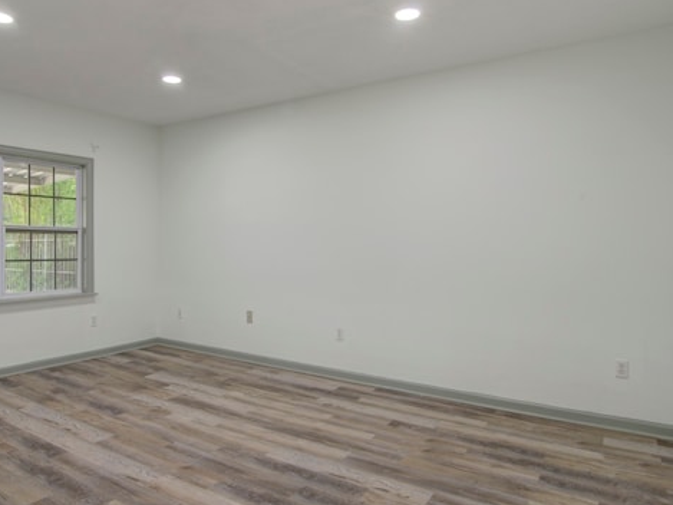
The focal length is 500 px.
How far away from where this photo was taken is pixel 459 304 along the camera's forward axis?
4.12 metres

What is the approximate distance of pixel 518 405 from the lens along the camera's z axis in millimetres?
3878

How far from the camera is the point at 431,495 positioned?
2558 millimetres

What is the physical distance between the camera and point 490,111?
3.99 m

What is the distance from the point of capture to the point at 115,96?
473 centimetres

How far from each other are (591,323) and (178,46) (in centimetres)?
354

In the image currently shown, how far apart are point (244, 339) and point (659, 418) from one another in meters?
3.65

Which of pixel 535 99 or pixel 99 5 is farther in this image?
pixel 535 99

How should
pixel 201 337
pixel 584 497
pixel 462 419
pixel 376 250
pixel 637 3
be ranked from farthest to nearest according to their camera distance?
pixel 201 337, pixel 376 250, pixel 462 419, pixel 637 3, pixel 584 497

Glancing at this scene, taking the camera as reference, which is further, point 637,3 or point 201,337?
point 201,337

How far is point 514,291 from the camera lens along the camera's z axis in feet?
12.8

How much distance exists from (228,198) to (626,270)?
3749 mm

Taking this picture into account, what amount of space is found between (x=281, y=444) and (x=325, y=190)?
2.45m

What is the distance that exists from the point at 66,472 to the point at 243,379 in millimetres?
2070

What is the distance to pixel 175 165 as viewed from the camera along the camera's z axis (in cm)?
589

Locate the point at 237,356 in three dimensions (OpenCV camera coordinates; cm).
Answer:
(-110, 114, 539)

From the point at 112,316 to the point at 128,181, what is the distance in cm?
159

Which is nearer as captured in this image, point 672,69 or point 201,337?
point 672,69

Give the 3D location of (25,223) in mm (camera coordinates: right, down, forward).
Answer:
(-3146, -299, 4780)

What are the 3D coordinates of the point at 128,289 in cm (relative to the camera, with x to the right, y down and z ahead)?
(-247, 43, 572)

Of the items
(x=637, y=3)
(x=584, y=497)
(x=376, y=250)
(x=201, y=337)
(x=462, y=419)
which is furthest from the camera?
(x=201, y=337)

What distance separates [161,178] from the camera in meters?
6.03

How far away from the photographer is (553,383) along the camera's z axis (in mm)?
3775
